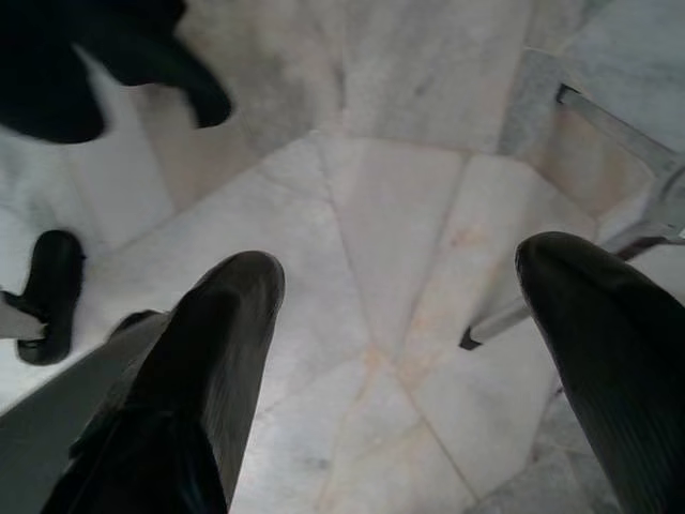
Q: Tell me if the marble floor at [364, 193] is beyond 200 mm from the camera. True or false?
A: True.
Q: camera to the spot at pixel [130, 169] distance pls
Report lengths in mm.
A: About 571 mm from the camera.
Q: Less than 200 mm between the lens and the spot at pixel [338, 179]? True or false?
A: False.
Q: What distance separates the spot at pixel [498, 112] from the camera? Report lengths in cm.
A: 61.0 cm, roughly.
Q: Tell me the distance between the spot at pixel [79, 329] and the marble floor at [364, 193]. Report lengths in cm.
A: My estimate is 43.2 cm.
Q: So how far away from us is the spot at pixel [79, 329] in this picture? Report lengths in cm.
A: 58.4 cm.
